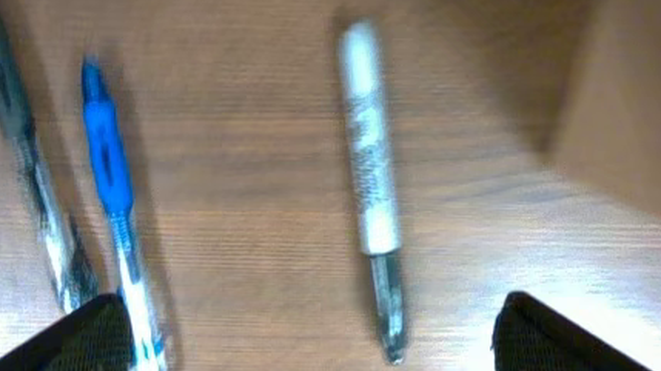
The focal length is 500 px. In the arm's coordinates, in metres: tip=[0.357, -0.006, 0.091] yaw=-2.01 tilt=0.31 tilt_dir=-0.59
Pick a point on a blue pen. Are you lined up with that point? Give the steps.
Blue pen: pixel (110, 165)
Going straight down, the gripper lands at: (307, 190)
Offset right in the picture ≈ -0.071 m
Offset up in the picture ≈ 0.013 m
Picture right, in the arm's axes = (cos(yaw), sin(yaw)) = (cos(-2.01), sin(-2.01)) = (-0.425, -0.905)
Picture up, in the arm's axes = (-sin(yaw), cos(yaw)) = (0.905, -0.425)
Move = offset right × picture right + offset up × picture up = -0.071 × (-0.425, -0.905) + 0.013 × (0.905, -0.425) = (0.042, 0.059) m
New position = tip + move = (0.357, -0.006) + (0.042, 0.059) = (0.399, 0.053) m
Length of the move = √(0.042² + 0.059²) = 0.072 m
Lined up (within 0.02 m)? 0.072 ≥ 0.02, so no
